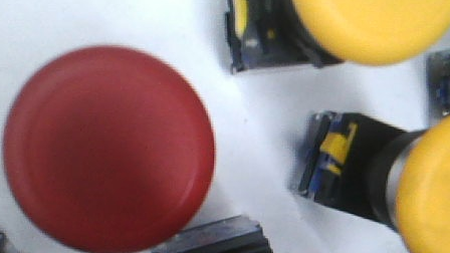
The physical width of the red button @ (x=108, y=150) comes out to 3.7 cm.
